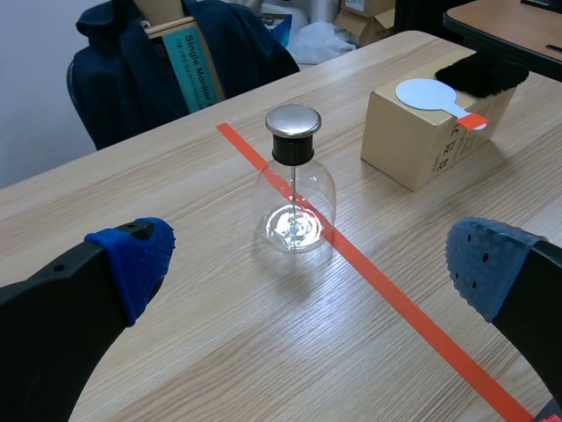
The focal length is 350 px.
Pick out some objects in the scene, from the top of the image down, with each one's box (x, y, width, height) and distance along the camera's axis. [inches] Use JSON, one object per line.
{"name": "dark blue jacket", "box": [71, 0, 228, 149], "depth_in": 23.0}
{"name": "brown cardboard box", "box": [335, 9, 59, 38], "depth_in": 82.6}
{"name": "brown cardboard box", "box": [146, 17, 79, 96], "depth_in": 23.5}
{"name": "white plastic bag", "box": [287, 22, 68, 42], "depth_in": 83.6}
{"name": "brown cardboard box", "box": [361, 49, 154, 142], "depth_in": 16.1}
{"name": "black fluffy object", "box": [436, 52, 93, 46], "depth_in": 16.4}
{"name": "white round paddle", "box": [395, 78, 92, 52], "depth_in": 16.0}
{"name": "clear glass jar", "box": [253, 105, 83, 148], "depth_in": 13.5}
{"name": "red tape strip", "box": [458, 113, 30, 17], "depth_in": 14.6}
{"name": "red tape strip", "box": [217, 123, 317, 299], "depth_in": 11.1}

